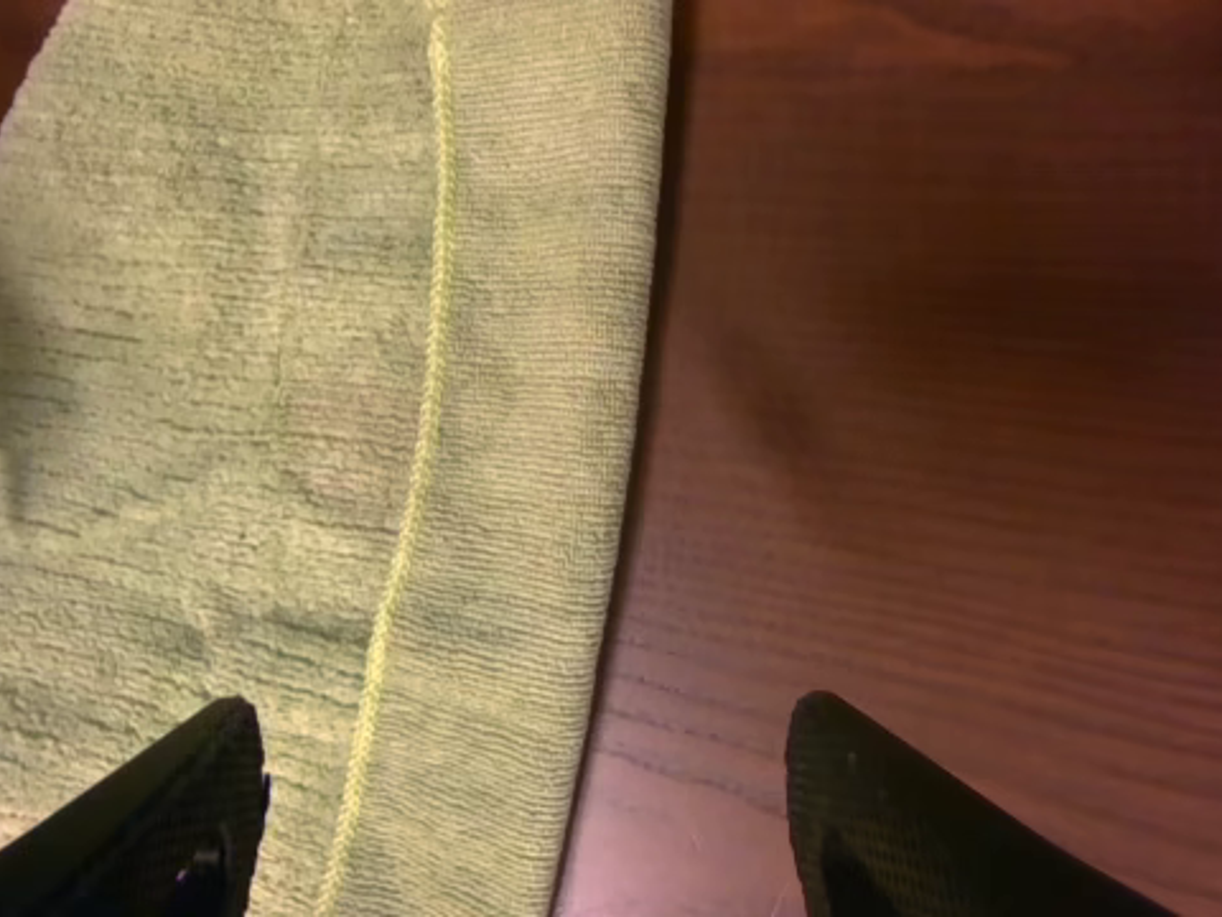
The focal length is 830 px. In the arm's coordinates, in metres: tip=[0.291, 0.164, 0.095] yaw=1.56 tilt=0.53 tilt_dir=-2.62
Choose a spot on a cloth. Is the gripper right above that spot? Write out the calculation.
Cloth: pixel (243, 454)
Spot straight below the gripper: (642, 613)
Offset right in the picture ≈ -0.109 m
Offset up in the picture ≈ 0.038 m
Picture right, in the arm's axes = (cos(yaw), sin(yaw)) = (cos(1.56), sin(1.56)) = (0.011, 1.000)
Picture up, in the arm's axes = (-sin(yaw), cos(yaw)) = (-1.000, 0.011)
Move = offset right · picture right + offset up · picture up = -0.109 · (0.011, 1.000) + 0.038 · (-1.000, 0.011) = (-0.039, -0.109) m
Target = tip + move = (0.291, 0.164) + (-0.039, -0.109) = (0.252, 0.055) m
Distance to move = √((-0.039)² + (-0.109)²) = 0.116 m
Lined up (within 0.02 m)? 0.116 ≥ 0.02, so no
